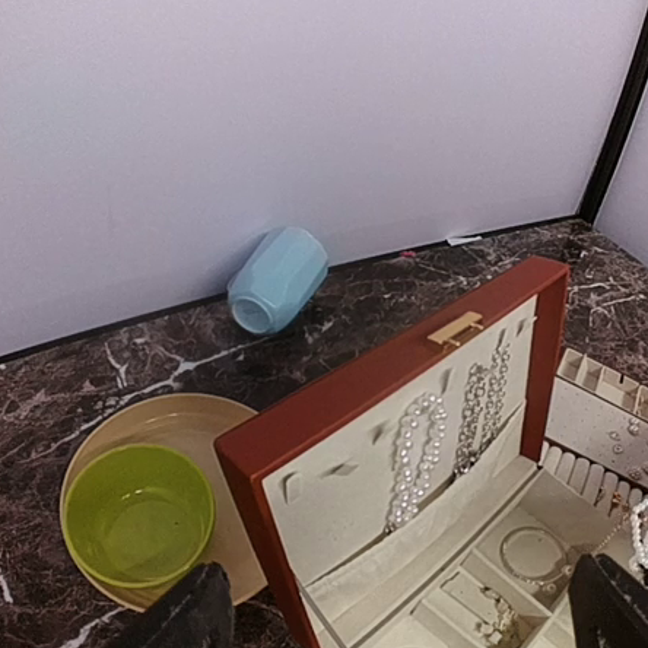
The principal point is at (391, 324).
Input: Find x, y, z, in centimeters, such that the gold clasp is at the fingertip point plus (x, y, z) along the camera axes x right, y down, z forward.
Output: (3.1, -5.2, 13.9)
